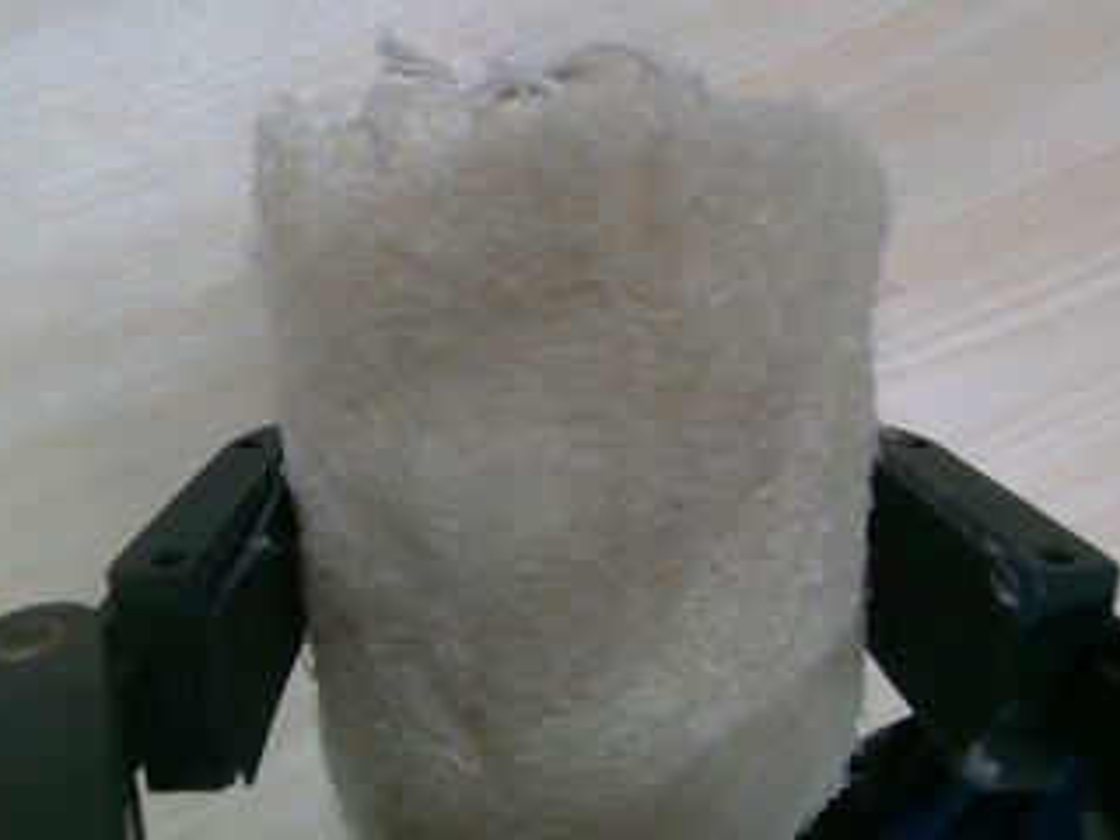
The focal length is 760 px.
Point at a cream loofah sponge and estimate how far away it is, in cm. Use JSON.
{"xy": [568, 243], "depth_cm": 6.1}
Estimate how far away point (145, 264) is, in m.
0.123
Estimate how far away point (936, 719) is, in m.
0.077
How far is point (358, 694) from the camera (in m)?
0.076
